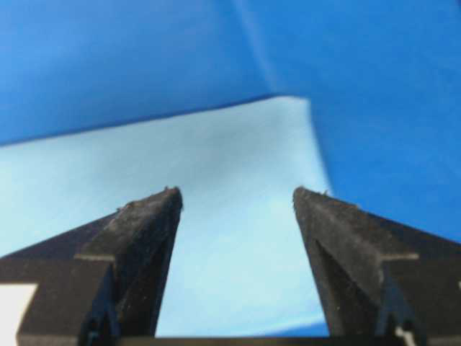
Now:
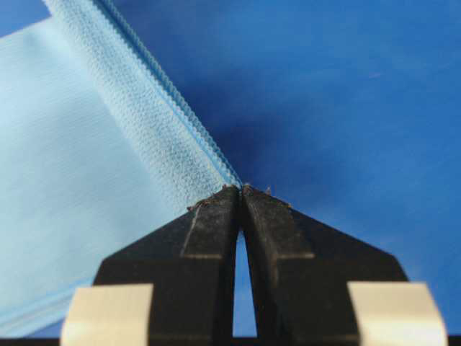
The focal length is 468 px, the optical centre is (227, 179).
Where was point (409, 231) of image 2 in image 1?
out of view
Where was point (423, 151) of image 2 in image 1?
out of view
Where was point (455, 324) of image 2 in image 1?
out of view
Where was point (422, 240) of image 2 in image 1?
out of view
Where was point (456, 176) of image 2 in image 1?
out of view
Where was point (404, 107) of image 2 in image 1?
out of view
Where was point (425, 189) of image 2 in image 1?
out of view
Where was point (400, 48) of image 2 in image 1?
out of view
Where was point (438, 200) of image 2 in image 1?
out of view
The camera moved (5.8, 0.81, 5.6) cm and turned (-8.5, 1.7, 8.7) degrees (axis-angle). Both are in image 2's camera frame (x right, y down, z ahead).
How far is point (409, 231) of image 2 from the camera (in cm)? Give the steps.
Match in image 1: out of view, so can't triangulate
Depth ≈ 24.1 cm
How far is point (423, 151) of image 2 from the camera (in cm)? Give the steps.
Match in image 1: out of view, so can't triangulate
Depth ≈ 24.9 cm
